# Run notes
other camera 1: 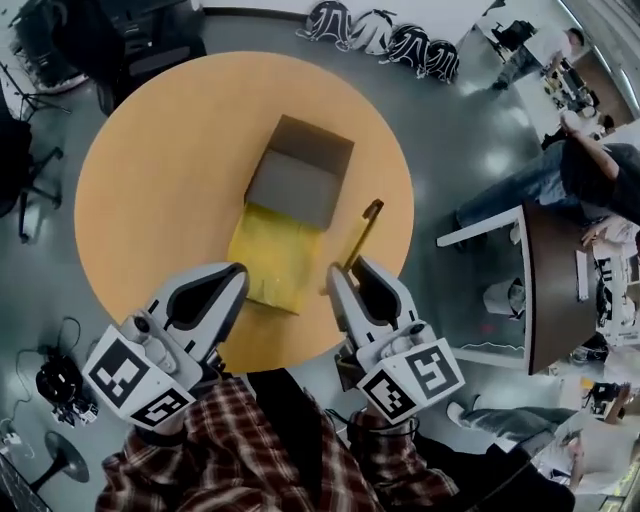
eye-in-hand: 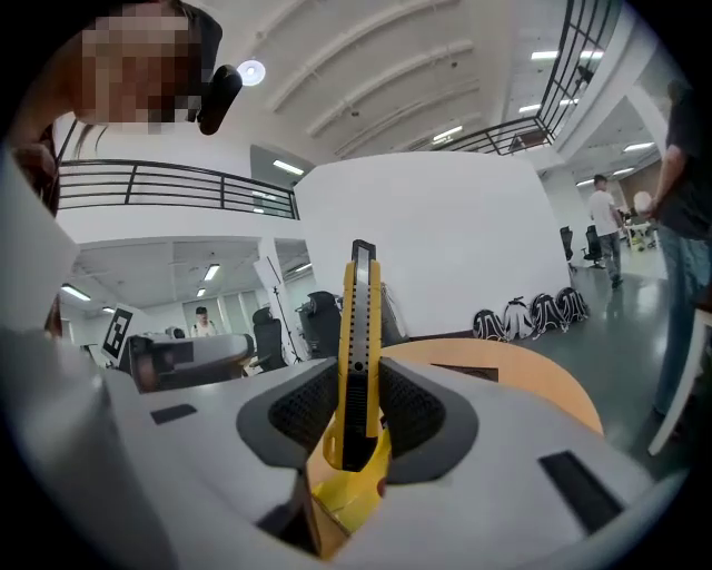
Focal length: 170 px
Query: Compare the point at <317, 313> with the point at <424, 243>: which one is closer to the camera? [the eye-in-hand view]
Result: the point at <317, 313>
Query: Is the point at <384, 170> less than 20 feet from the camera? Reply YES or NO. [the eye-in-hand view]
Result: YES
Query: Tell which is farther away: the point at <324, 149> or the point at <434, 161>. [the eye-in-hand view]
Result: the point at <324, 149>
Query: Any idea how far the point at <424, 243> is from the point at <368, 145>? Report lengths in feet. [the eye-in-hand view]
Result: 19.6 feet
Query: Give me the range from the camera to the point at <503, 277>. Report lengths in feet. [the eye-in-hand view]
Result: 5.6 feet
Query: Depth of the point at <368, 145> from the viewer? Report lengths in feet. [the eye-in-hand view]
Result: 18.6 feet
